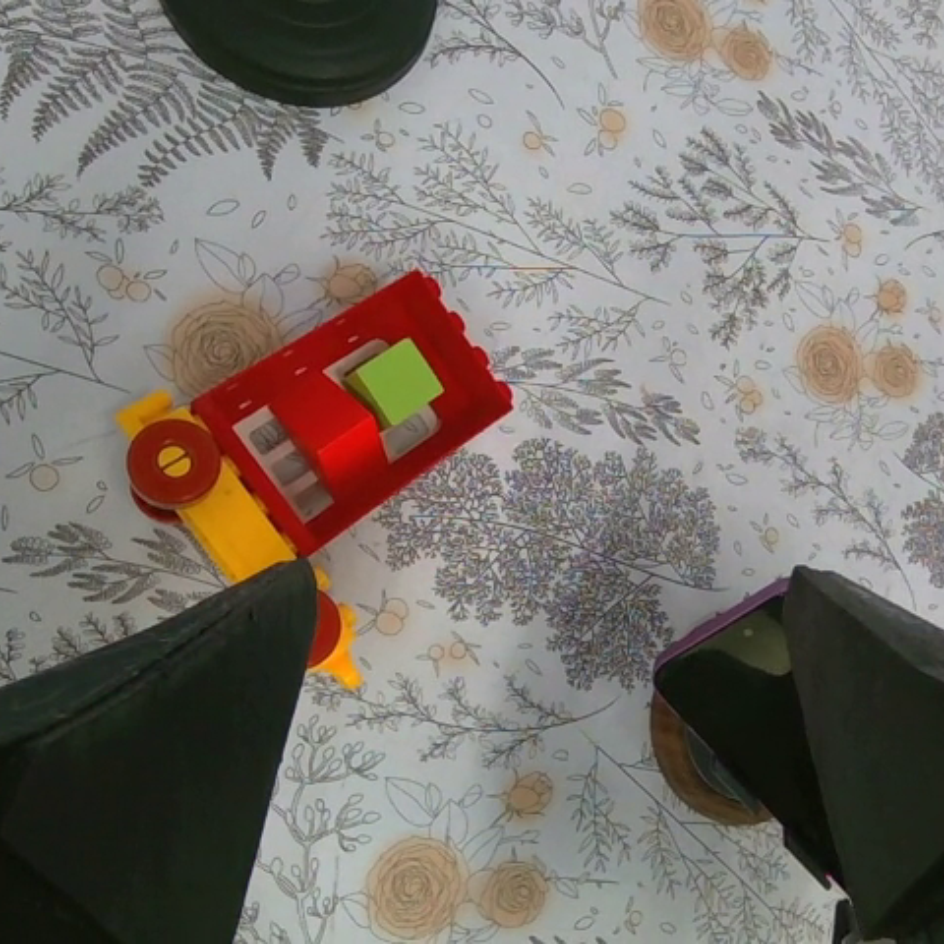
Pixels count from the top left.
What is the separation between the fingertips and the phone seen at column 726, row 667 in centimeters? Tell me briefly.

Around 16.3 cm, I'd say.

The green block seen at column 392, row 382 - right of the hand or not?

nope

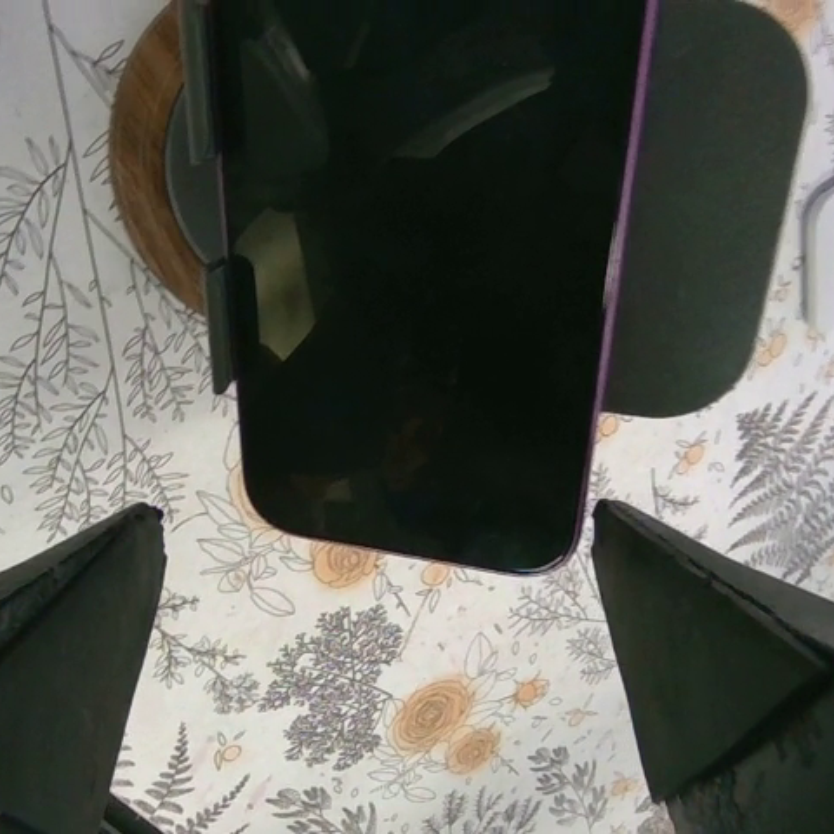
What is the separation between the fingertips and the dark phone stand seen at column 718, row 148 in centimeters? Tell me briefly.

Around 8.8 cm, I'd say.

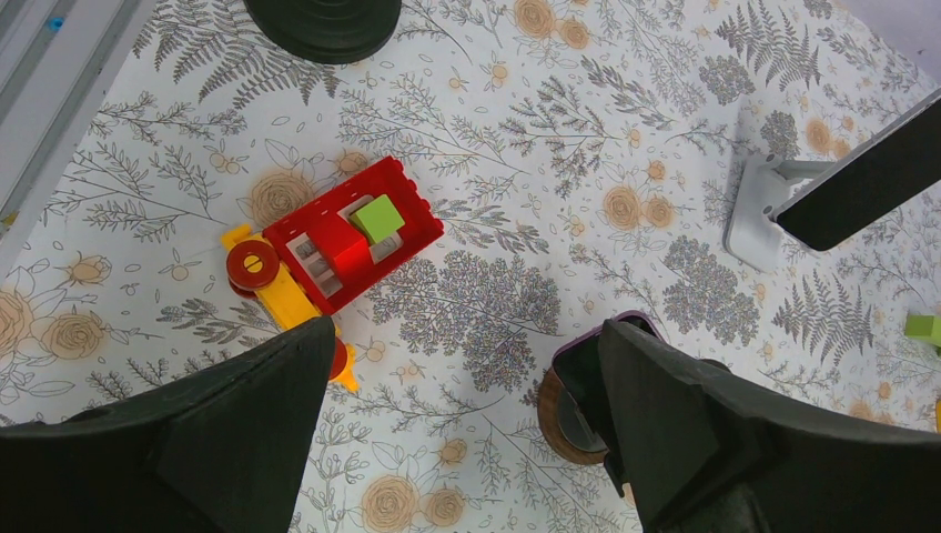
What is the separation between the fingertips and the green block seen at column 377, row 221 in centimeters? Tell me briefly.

Around 18.3 cm, I'd say.

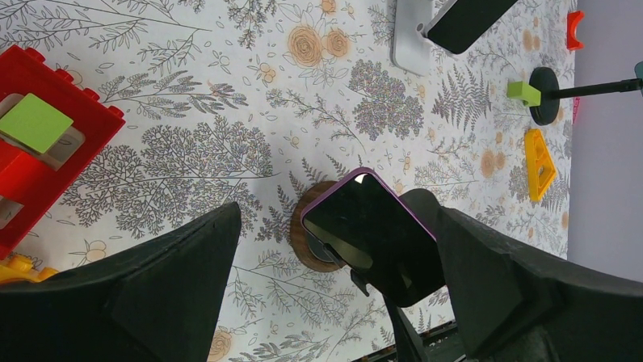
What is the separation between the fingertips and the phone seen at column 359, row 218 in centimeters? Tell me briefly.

Around 12.2 cm, I'd say.

